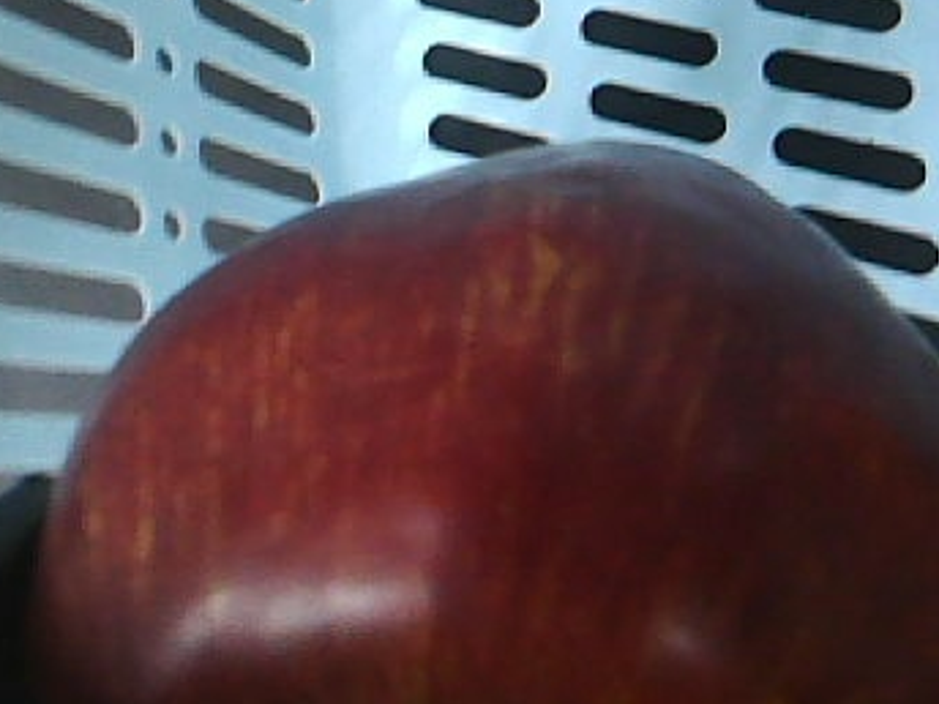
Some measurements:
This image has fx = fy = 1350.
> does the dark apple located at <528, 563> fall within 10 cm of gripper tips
Yes.
